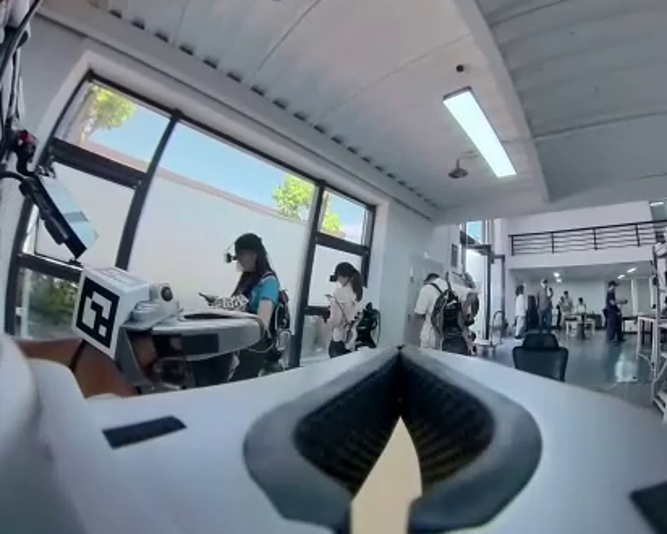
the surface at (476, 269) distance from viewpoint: 3.76 metres.
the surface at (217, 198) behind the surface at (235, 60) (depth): 0.75 metres.
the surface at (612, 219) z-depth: 2.48 metres.
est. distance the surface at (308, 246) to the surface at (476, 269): 2.90 metres.
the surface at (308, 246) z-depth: 2.83 metres.
